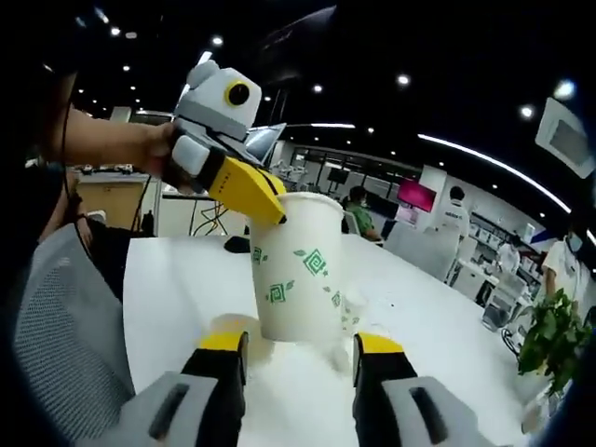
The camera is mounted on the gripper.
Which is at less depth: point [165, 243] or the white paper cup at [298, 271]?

The white paper cup at [298, 271], by the look of it.

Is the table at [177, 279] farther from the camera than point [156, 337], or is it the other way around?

The table at [177, 279] is the more distant one.

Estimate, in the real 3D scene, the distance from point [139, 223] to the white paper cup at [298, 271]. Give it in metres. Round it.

Straight line: 2.24 meters.

